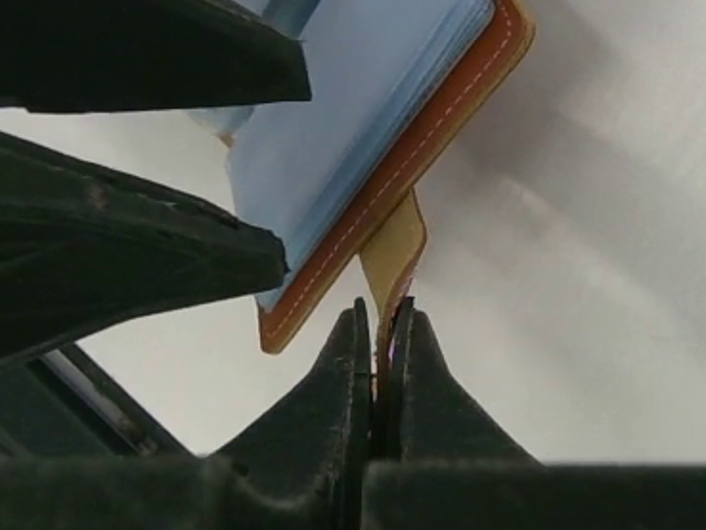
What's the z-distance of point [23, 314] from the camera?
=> 5.0in.
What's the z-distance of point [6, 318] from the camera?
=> 5.0in.
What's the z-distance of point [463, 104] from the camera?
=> 5.6in.
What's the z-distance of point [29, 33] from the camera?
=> 5.4in.
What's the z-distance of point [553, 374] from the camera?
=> 8.1in.
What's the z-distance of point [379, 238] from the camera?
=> 6.3in.
